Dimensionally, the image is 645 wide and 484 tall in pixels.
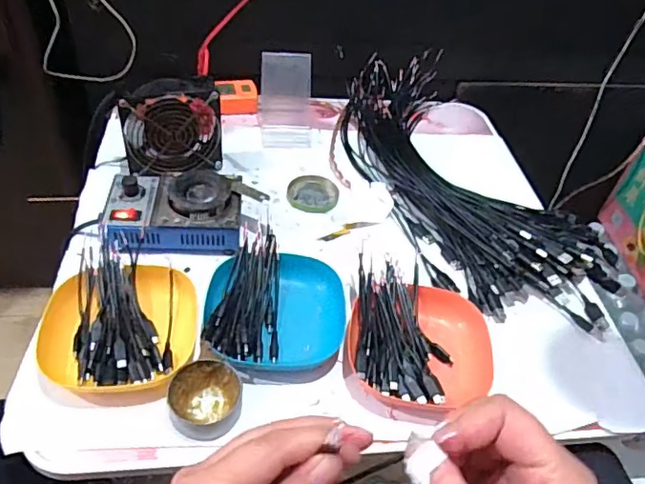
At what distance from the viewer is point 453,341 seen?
0.54m

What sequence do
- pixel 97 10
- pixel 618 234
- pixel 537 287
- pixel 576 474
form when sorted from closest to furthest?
pixel 576 474 < pixel 537 287 < pixel 97 10 < pixel 618 234

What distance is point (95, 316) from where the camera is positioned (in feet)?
1.70

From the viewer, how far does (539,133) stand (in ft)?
3.17

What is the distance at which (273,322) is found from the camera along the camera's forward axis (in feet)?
1.79

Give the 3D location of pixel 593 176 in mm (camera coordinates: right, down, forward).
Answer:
(530, -128, 1055)

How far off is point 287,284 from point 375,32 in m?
0.46

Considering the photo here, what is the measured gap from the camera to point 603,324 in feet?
1.94

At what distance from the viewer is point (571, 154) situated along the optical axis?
1.02 metres

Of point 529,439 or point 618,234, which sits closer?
point 529,439

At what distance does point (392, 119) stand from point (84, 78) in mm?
463

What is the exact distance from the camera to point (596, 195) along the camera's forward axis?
1149mm

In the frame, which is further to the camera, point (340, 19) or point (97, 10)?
point (340, 19)

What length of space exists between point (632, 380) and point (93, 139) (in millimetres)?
750

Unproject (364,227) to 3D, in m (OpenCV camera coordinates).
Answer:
(0.051, -0.018, 0.670)

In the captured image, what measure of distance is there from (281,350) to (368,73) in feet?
1.66

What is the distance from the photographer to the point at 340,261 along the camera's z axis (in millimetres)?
619

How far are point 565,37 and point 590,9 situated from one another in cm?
5.1

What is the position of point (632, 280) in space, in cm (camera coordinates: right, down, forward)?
(60.0, 7.5, 104.7)

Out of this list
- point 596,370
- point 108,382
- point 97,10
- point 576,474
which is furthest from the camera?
point 97,10

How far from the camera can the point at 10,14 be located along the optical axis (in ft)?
2.44

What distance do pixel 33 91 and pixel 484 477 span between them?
32.47 inches

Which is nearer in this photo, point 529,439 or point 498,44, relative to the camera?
point 529,439
